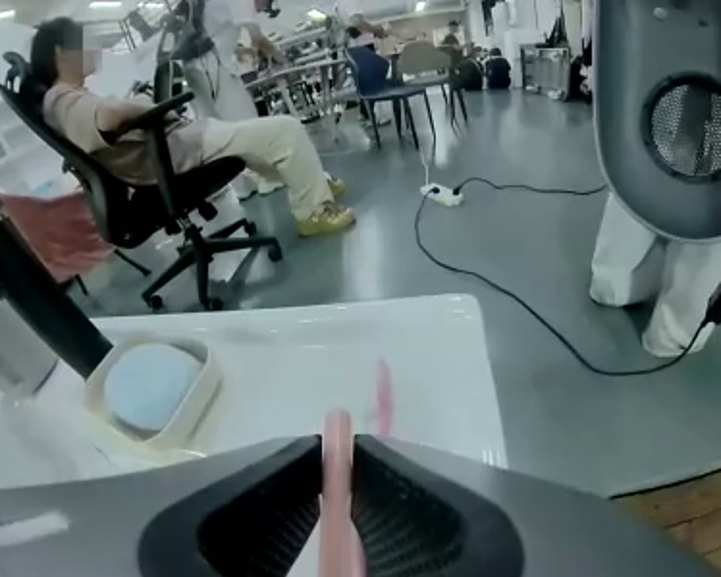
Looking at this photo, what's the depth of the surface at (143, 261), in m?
Approximately 1.644 m.
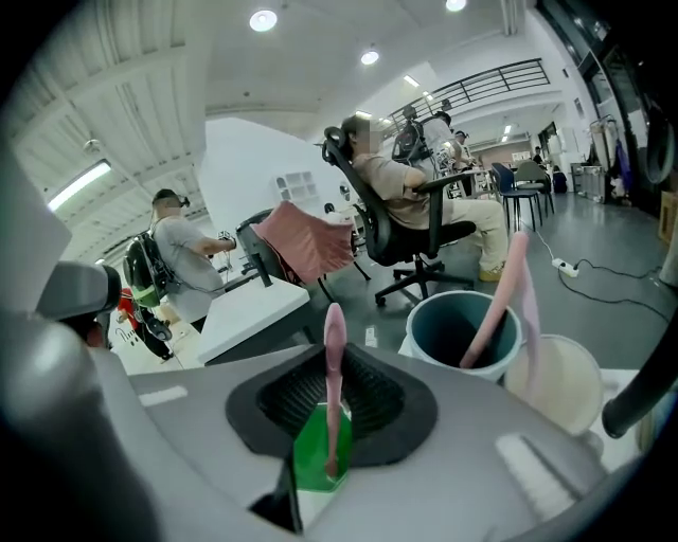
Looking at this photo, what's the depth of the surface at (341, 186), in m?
Approximately 4.204 m.
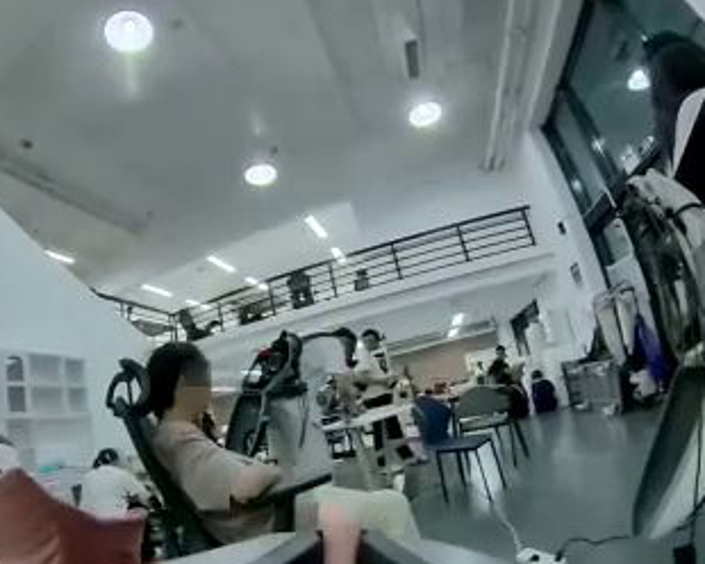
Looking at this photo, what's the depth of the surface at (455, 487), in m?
Approximately 2.377 m.
